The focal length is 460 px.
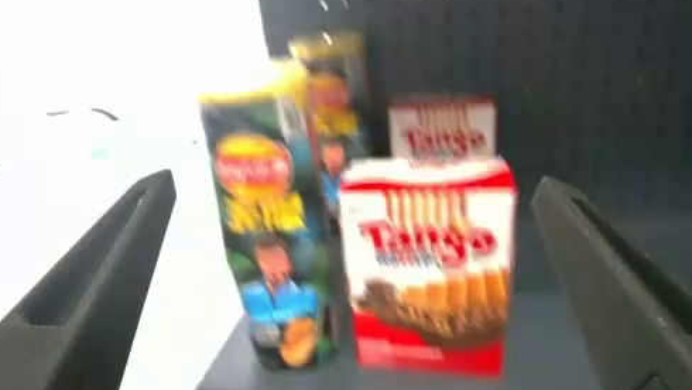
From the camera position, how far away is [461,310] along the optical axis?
0.996 feet

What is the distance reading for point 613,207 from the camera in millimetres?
518

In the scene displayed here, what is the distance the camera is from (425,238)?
0.934 feet

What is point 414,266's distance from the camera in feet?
0.966
